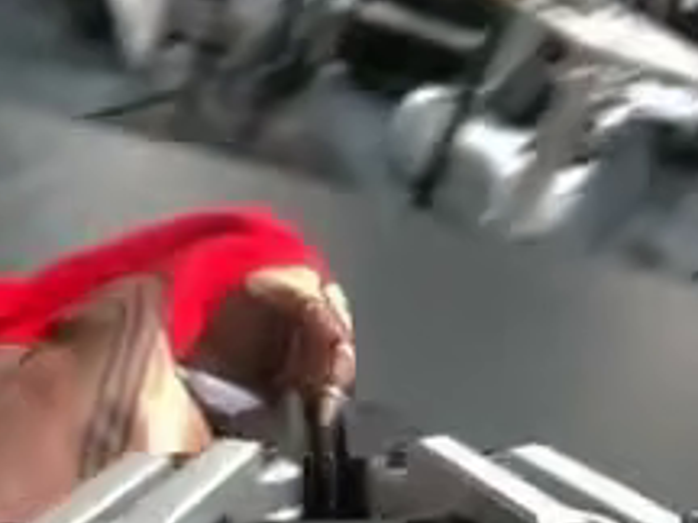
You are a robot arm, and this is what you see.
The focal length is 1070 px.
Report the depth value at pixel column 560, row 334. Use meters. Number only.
0.60
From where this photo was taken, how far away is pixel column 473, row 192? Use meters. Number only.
2.94
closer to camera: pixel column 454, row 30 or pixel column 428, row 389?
pixel column 428, row 389
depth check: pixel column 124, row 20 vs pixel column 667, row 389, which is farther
pixel column 124, row 20
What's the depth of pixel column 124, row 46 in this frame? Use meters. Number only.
3.11
